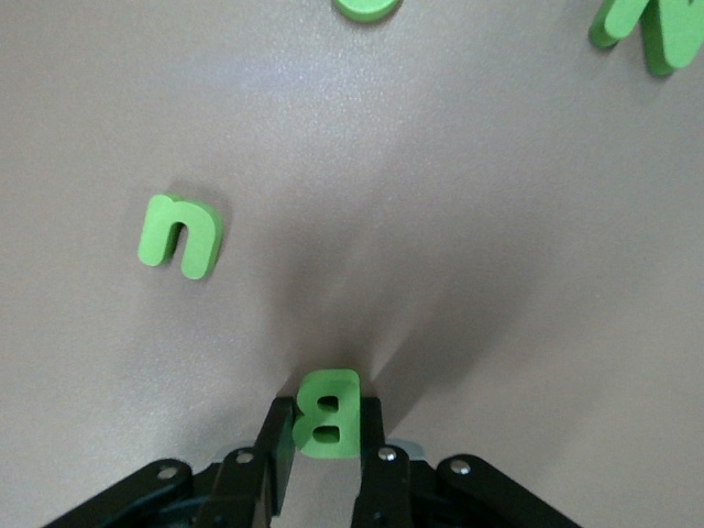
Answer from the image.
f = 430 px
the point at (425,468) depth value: 12 centimeters
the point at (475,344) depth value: 15 centimeters
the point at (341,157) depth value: 14 centimeters
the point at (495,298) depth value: 15 centimeters
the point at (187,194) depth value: 14 centimeters
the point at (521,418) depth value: 16 centimeters
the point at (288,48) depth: 13 centimeters
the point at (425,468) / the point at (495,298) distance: 6 centimeters
